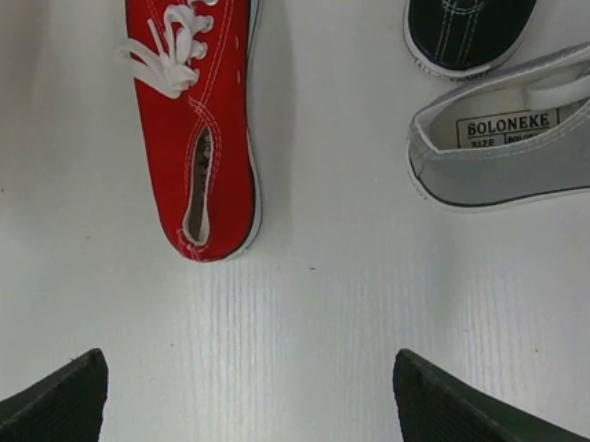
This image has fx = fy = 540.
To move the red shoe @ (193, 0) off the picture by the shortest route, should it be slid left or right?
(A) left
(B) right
A
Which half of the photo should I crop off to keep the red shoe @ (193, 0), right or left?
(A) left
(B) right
B
